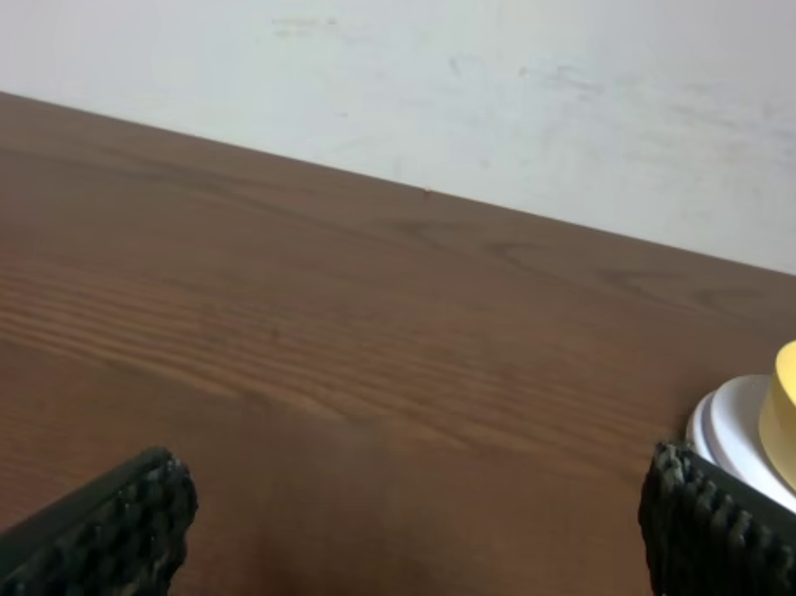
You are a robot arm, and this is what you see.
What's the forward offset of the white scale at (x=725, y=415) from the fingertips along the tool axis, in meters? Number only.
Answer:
0.196
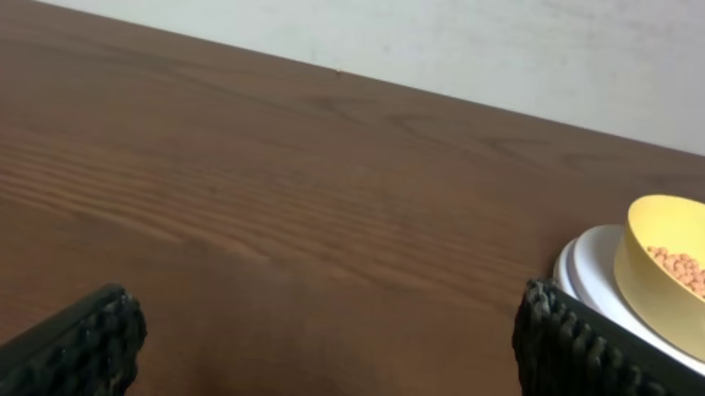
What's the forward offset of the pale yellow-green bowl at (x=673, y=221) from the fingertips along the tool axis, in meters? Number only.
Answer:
0.210
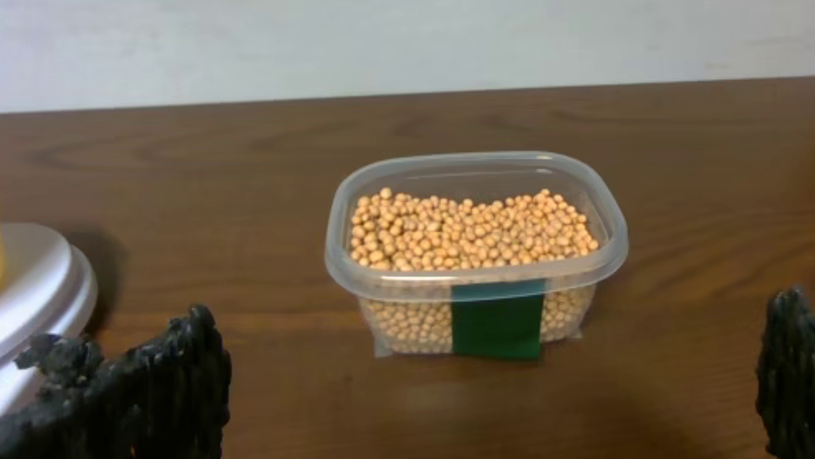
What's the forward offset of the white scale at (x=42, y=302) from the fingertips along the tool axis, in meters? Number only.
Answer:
0.155
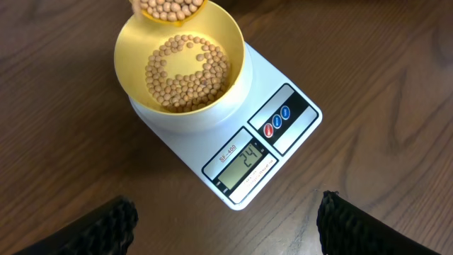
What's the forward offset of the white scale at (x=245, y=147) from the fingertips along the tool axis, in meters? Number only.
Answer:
0.147
